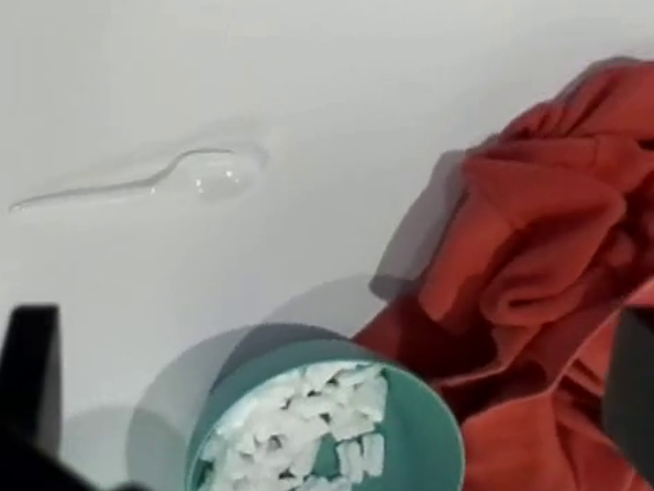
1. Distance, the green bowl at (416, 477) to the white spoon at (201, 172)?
24.1 cm
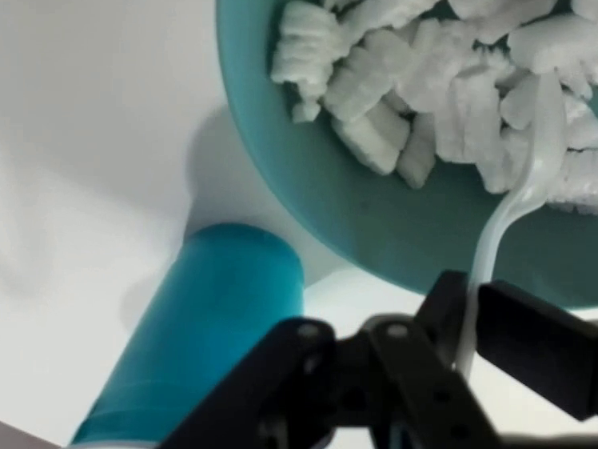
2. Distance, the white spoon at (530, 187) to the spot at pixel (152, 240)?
18.8 cm
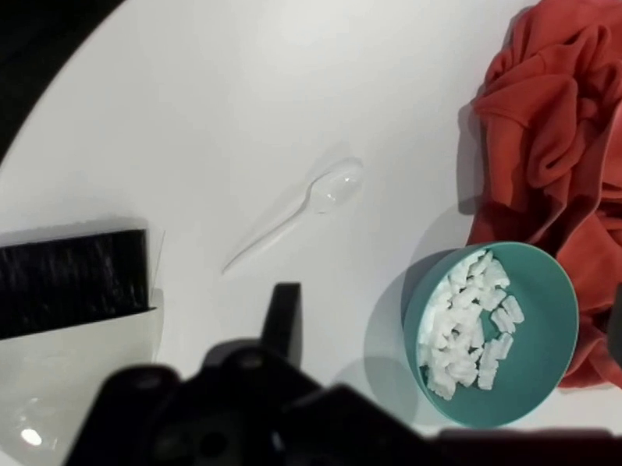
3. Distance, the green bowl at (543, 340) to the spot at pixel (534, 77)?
25.1 cm
